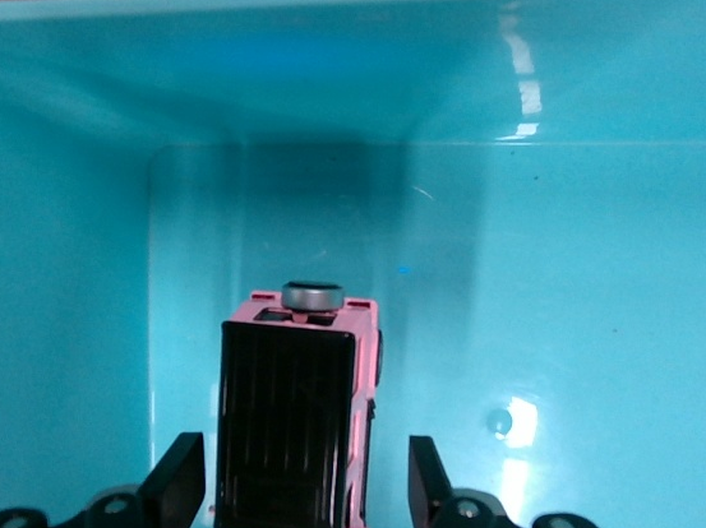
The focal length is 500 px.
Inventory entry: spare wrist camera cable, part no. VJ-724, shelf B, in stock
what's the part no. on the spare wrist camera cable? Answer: The part number is VJ-724.
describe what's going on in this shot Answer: A pink toy vehicle with a black top sits in a glossy blue-green container. Black gripper fingers are visible along the bottom edge, one on each side of it. Bright light reflects off the container on the right side.
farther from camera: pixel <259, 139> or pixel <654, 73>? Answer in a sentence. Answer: Between pixel <259, 139> and pixel <654, 73>, the greater distance from the camera belongs to pixel <259, 139>.
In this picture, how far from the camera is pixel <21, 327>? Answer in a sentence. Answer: Along the camera's viewing axis, pixel <21, 327> is 149 millimeters out.
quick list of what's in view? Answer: pink and black toy vehicle, blue-green bin, black gripper fingers
